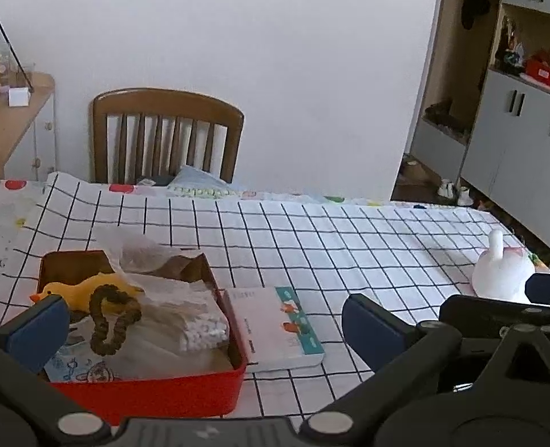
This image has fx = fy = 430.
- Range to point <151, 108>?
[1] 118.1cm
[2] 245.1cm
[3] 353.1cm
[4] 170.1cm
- 1
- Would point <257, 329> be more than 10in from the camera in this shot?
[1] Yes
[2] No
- 1
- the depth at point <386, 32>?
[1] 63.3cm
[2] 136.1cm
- 2
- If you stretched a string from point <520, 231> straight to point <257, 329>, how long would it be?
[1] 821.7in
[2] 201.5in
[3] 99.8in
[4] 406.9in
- 3
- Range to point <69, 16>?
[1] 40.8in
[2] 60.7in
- 1
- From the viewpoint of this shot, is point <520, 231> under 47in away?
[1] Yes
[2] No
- 2
